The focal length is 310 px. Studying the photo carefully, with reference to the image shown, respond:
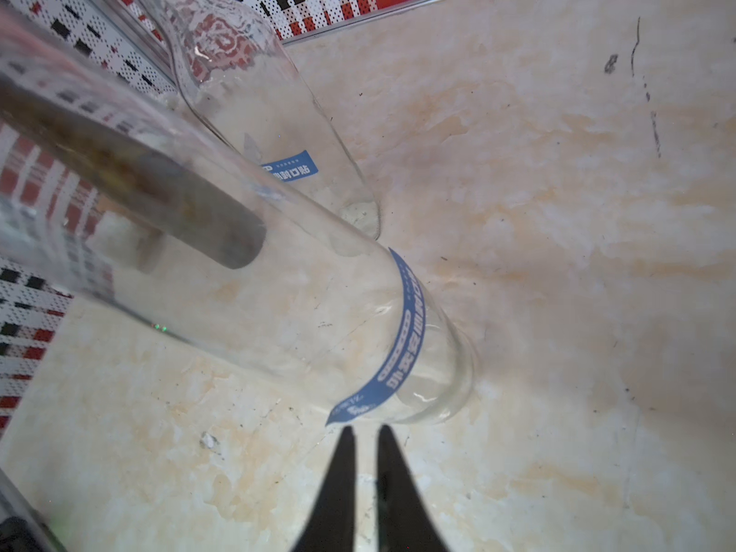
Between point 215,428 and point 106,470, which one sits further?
point 106,470

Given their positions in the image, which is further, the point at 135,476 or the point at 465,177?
the point at 135,476

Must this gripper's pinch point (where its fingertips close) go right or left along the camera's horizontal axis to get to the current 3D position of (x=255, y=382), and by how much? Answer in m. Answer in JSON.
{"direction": "left", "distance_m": 0.114}

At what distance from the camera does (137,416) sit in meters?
0.369

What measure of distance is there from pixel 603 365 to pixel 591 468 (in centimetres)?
6.2

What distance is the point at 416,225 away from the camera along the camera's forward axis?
1.008ft

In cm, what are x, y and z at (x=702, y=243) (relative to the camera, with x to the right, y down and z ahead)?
(22.8, -2.1, 21.6)

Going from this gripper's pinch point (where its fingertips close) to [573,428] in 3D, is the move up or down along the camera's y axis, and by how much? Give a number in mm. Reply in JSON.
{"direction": "down", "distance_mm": 45}

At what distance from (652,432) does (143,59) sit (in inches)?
37.27

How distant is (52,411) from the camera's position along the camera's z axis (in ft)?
1.440

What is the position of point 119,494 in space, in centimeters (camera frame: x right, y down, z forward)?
(-27.6, 22.6, 33.9)

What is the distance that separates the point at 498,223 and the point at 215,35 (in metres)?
0.239

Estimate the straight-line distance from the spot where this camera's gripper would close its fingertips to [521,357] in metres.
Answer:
0.182

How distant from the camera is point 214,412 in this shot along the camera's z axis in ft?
1.070

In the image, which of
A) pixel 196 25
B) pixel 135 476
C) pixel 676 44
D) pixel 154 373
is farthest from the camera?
pixel 154 373

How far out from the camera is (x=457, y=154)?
0.316m

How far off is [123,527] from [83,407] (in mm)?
180

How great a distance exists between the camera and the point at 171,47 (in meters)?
0.156

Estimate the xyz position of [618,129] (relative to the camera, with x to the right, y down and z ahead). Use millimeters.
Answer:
(210, -115, 263)

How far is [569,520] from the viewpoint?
0.197 meters

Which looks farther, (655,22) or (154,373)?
(154,373)

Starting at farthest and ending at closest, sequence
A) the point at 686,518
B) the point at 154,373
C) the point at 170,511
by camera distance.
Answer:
the point at 154,373 → the point at 170,511 → the point at 686,518

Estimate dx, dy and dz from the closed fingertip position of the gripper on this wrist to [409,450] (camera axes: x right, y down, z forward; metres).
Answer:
(0.034, 0.077, 0.147)

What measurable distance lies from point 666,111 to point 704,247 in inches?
4.44

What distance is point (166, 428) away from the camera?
0.344 m

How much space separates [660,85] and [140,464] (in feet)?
2.009

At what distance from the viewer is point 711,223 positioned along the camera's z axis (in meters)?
0.218
